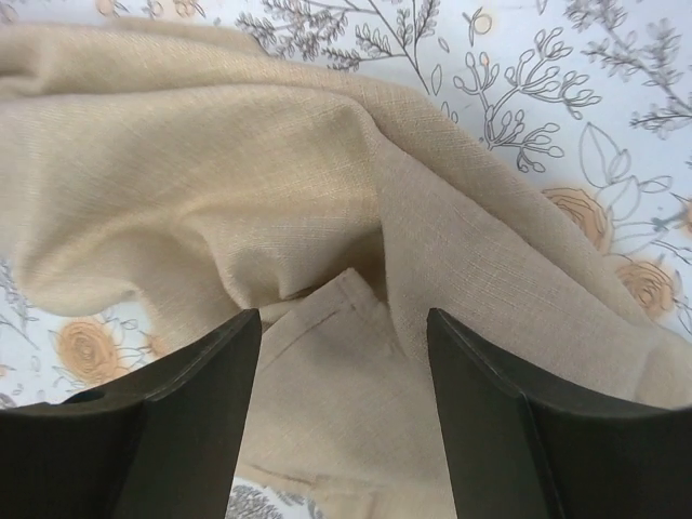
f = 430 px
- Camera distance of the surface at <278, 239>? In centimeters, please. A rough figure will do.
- around 17 cm
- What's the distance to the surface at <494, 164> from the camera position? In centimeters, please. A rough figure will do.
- around 16 cm
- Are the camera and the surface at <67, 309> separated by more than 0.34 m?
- no
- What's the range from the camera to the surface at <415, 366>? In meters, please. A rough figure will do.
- around 0.17 m
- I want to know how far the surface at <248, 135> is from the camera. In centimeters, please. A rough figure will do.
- around 17 cm
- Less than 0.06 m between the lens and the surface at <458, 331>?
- no
